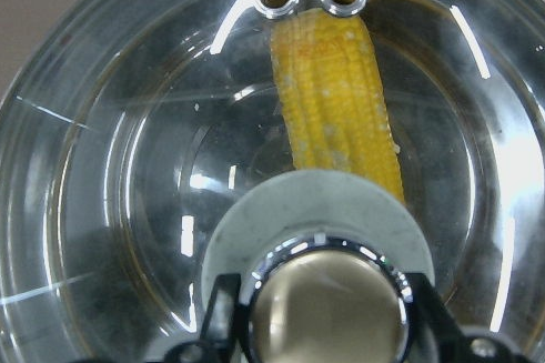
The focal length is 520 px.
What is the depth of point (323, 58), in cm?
22.6
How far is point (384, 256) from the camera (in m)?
0.136
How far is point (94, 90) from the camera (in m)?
0.212
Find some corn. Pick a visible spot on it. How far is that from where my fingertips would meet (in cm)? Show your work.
Where the fingertips would meet: at (319, 301), depth ≈ 16.0 cm
Corn: at (325, 68), depth ≈ 22.6 cm
Ahead = object depth − fingertip depth = 22.6 − 16.0 = 6.6 cm
Right of the fingertips ≈ 0.7 cm
Down from the fingertips ≈ -7.8 cm
Total distance = √(ahead² + right² + down²) = √(6.6² + 0.7² + (-7.8)²) = 10.2 cm
